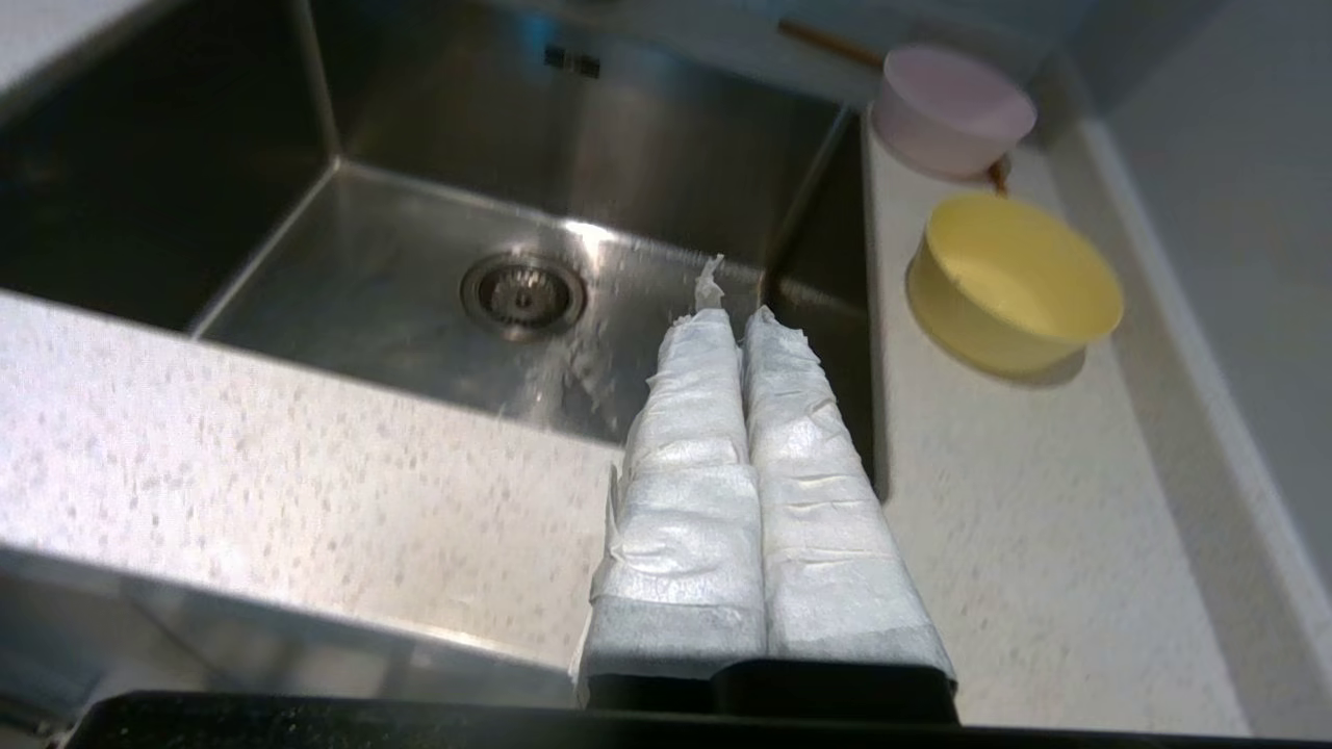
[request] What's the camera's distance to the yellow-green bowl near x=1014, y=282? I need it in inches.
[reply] approximately 16.6 inches
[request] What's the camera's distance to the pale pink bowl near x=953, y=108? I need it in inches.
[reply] approximately 19.9 inches
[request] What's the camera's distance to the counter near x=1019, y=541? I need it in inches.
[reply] approximately 12.6 inches
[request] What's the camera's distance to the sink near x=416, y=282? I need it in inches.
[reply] approximately 25.1 inches
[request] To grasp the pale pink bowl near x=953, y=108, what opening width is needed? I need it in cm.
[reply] approximately 10.6 centimeters
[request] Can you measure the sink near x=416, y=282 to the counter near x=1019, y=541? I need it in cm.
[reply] approximately 54.4 centimeters
